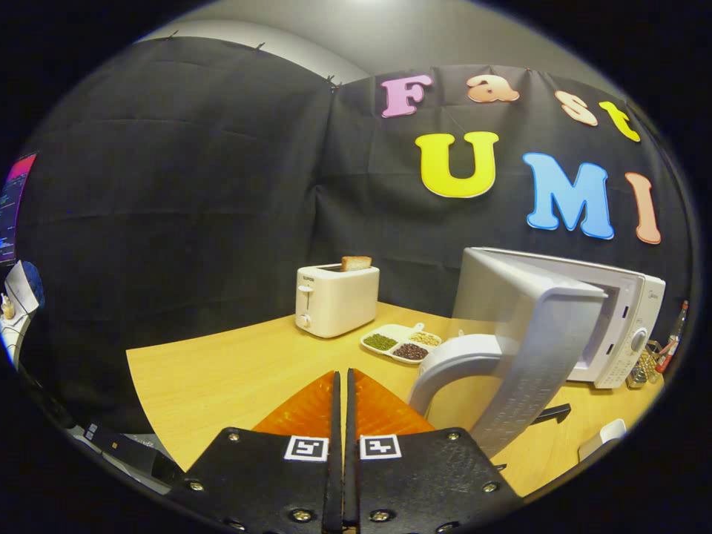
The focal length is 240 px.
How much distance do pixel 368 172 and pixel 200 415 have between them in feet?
3.312

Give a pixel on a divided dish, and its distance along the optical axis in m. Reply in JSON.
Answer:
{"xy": [400, 343], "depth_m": 0.484}

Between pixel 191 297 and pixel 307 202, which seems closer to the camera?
pixel 191 297

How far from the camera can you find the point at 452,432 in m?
0.066

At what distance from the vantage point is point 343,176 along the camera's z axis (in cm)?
97.2

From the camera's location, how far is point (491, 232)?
2.263 ft

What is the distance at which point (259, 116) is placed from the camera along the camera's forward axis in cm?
76.8

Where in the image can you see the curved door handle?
(458,367)

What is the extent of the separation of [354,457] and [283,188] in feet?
3.293

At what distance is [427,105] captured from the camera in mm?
778

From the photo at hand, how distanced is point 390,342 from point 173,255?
740mm

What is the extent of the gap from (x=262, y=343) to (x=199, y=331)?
1.513ft

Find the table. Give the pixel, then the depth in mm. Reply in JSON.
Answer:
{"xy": [220, 370], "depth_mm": 341}

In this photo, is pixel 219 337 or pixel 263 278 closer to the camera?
pixel 219 337

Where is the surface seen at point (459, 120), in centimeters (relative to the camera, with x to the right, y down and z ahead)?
(40.6, -65.6, 71.6)

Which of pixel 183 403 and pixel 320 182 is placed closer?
pixel 183 403

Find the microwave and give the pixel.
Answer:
[614,326]

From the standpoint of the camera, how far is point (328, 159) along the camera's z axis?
39.31 inches

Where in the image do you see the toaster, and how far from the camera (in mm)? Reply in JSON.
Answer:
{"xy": [336, 301], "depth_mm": 523}

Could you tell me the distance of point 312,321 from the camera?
0.522m

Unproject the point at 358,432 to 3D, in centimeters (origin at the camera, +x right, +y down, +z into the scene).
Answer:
(0.2, 7.6, 7.7)

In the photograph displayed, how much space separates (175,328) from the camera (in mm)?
659
